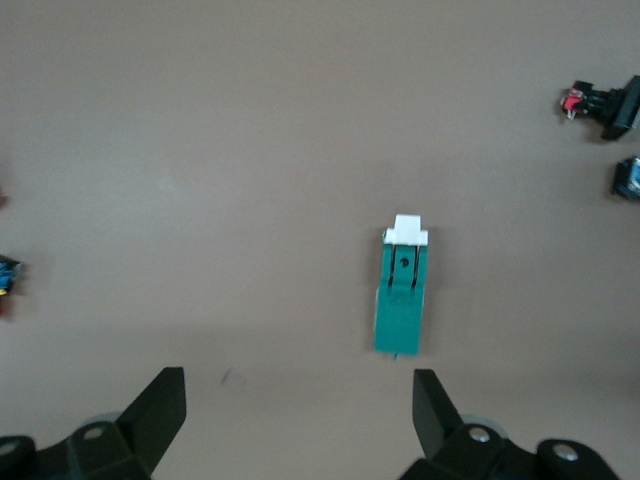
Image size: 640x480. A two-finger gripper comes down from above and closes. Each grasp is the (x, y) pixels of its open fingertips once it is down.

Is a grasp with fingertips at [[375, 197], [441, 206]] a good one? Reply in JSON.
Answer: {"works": false, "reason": "slips"}

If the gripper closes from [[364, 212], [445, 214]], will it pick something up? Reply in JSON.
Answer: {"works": false, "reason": "off_balance"}

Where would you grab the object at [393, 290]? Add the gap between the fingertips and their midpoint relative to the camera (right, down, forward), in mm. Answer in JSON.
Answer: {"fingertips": [[367, 281], [433, 288]], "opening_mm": 66, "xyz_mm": [77, 40, 389]}

